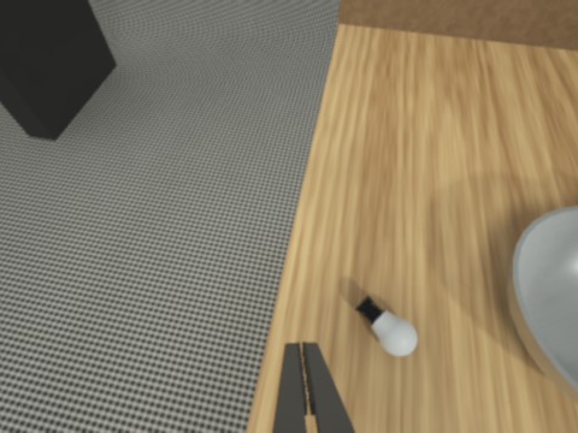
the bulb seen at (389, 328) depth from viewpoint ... 20 cm
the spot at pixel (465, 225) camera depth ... 26 cm
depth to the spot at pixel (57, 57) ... 124 cm
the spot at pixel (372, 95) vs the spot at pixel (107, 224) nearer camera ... The spot at pixel (372, 95)
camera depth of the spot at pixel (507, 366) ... 21 cm
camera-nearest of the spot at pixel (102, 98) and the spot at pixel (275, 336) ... The spot at pixel (275, 336)
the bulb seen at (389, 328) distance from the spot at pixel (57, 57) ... 155 cm
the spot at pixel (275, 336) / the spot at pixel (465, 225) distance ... 17 cm
